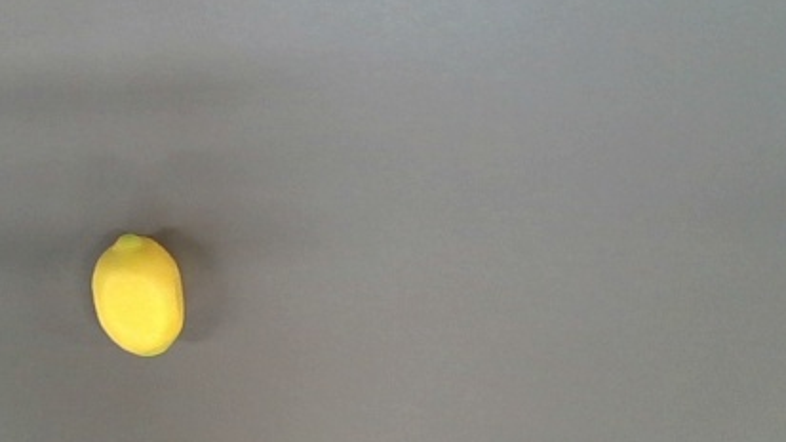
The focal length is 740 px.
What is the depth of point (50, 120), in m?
0.533
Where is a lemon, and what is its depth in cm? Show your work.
Location: (134, 282)
Endpoints: (137, 235), (137, 355)
Span in pixels = 355 - 235 = 120 px
Actual span ≈ 8.6 cm
Depth = focal length × actual span / span in pixels = 740 × 8.6 / 120 = 53.0 cm
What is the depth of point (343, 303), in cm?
57.1
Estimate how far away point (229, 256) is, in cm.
56.1
